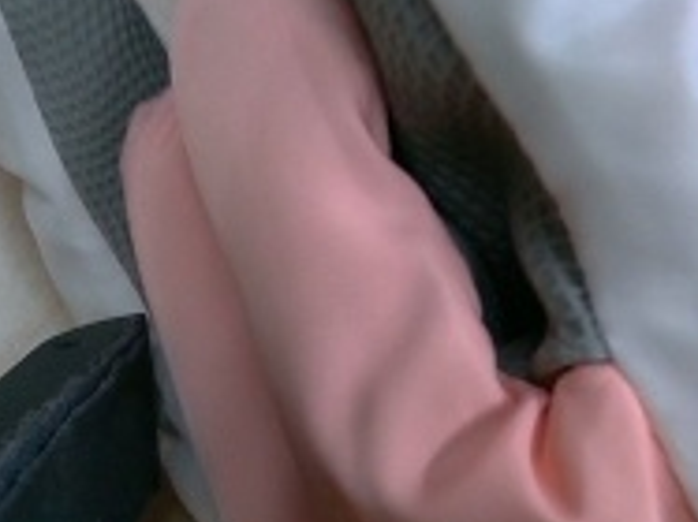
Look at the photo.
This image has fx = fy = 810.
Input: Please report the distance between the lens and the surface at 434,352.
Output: Approx. 6.6 cm.
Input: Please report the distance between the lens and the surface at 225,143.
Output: Approx. 7.4 cm.
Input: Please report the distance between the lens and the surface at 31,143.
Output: Approx. 9.5 cm.
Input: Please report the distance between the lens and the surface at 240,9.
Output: Approx. 7.6 cm.
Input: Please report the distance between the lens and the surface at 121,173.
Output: Approx. 9.6 cm.
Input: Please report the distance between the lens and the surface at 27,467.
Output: Approx. 6.7 cm.
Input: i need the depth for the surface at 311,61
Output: Approx. 7.3 cm.
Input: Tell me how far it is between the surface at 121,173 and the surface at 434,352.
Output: Approx. 4.8 cm.
